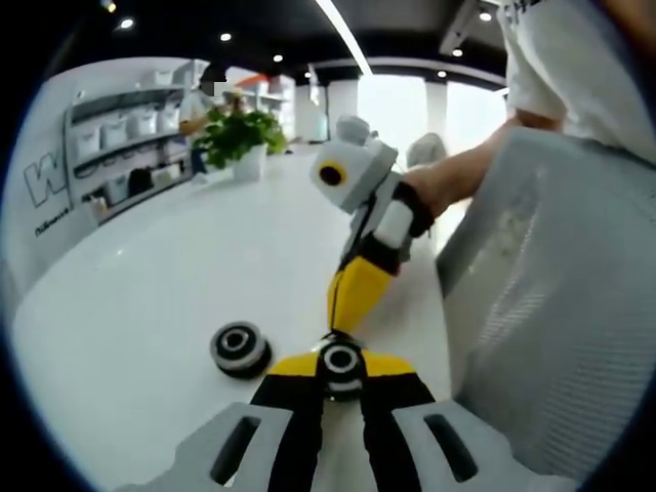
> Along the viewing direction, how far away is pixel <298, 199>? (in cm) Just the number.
48.4
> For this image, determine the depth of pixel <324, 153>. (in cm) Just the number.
18.9
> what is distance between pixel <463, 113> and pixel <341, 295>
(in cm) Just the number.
551.5
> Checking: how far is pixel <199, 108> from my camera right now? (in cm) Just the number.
103.2
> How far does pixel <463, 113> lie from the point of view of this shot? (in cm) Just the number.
357.9
